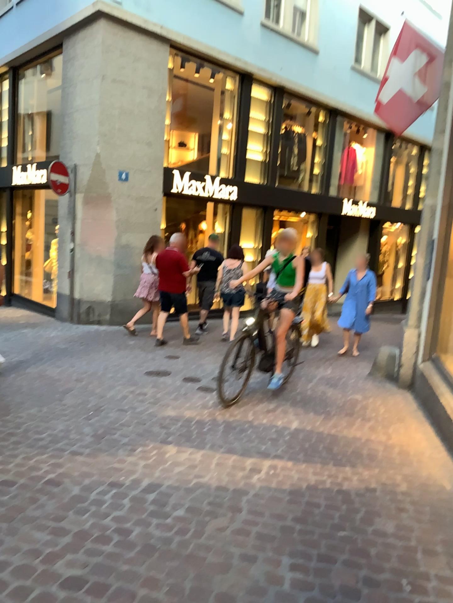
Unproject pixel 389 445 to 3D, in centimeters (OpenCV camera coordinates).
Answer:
(129, 119, 396)

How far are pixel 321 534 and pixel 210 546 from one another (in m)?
0.58

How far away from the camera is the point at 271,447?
3713 millimetres

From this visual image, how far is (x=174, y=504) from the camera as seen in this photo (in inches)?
107

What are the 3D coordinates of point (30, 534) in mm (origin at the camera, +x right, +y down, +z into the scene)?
(-898, 1106, 2312)

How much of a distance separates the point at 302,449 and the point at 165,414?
4.01 feet

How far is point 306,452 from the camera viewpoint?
12.1 ft

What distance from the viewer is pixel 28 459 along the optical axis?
313 cm

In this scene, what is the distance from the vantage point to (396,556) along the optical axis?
7.79ft

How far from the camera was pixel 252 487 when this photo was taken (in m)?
3.01

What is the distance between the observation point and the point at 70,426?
3.76 meters

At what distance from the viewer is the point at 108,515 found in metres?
2.54

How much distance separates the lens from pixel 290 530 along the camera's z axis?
8.35ft

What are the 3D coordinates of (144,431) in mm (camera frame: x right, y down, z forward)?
(-622, 1039, 3824)

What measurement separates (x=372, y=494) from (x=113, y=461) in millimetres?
1624
